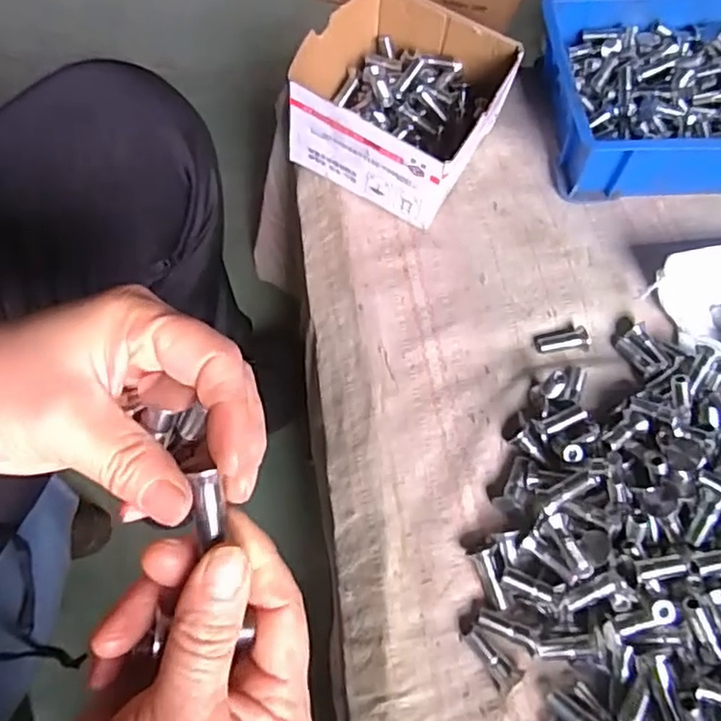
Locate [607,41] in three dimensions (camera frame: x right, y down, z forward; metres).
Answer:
(0.217, -0.279, 0.517)

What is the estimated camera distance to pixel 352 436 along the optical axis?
426mm

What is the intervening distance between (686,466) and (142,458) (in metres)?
0.319

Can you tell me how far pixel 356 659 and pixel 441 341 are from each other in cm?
20.2

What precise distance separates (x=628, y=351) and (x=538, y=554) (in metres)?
0.165

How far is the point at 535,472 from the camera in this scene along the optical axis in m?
0.407

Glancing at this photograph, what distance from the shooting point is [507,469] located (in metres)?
0.416

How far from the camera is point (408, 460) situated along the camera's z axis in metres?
0.414

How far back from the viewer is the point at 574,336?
455mm

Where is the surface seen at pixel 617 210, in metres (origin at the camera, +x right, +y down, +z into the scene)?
(0.214, -0.125, 0.508)

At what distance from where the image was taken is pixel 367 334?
1.467 feet

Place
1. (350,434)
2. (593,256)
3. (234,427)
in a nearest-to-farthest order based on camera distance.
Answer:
(234,427) < (350,434) < (593,256)

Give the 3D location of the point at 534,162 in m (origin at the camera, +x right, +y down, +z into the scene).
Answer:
(0.150, -0.170, 0.525)

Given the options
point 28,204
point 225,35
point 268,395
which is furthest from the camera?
point 225,35

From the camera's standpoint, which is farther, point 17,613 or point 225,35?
point 225,35

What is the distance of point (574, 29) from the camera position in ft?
1.719

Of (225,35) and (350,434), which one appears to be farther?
(225,35)

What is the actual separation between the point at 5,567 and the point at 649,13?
66.6cm

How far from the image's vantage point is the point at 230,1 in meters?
1.064

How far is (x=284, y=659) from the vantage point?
233 mm

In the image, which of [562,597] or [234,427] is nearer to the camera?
[234,427]

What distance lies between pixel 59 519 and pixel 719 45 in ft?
2.200

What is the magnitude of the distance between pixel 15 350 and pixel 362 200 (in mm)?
320
